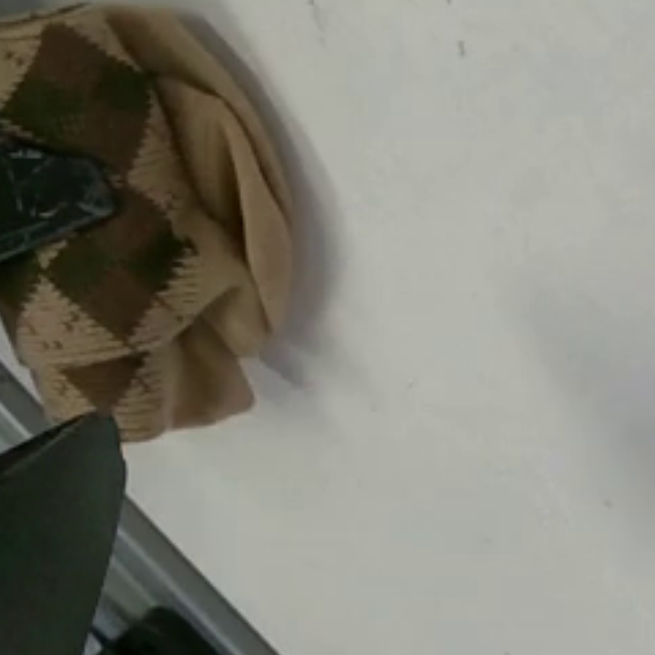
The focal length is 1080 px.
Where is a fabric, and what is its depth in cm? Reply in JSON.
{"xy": [135, 320], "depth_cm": 23.9}
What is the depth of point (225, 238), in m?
0.25
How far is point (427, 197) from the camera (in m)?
0.24
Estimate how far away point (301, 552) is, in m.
0.33
